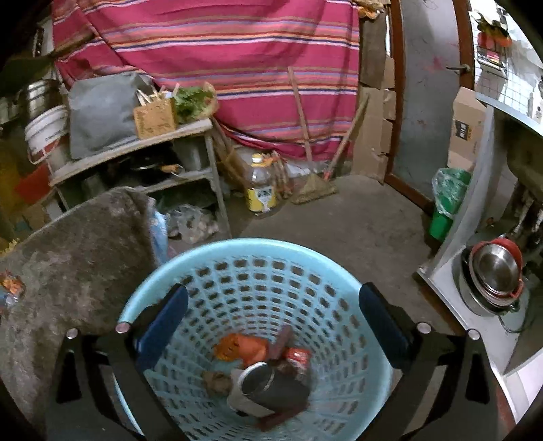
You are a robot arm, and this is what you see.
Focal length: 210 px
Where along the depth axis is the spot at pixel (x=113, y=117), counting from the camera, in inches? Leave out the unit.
21.5
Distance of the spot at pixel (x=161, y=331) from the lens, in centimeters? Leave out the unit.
7.4
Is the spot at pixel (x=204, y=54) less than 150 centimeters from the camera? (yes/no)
yes
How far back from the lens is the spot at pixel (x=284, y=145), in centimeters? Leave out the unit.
119.6
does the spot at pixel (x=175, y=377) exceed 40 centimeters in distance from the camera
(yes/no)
no
